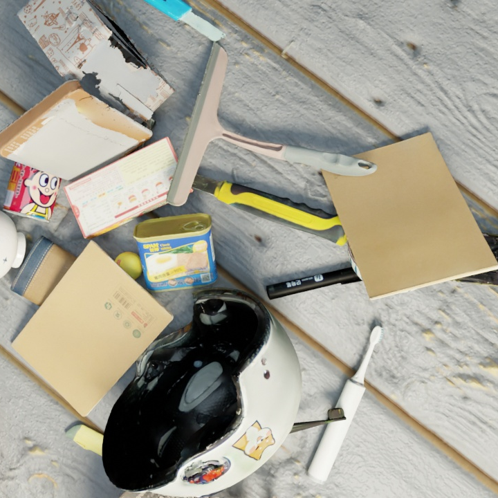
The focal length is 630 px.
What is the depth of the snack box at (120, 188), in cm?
83.8
